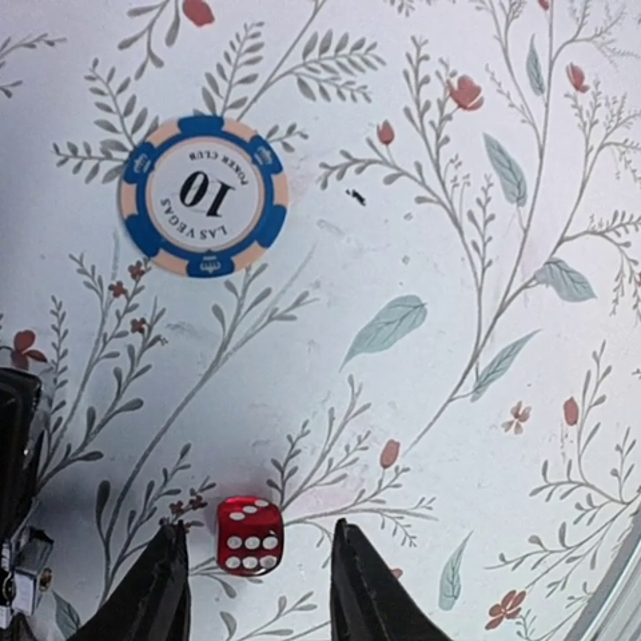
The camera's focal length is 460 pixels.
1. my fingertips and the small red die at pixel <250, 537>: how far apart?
0.5 centimetres.
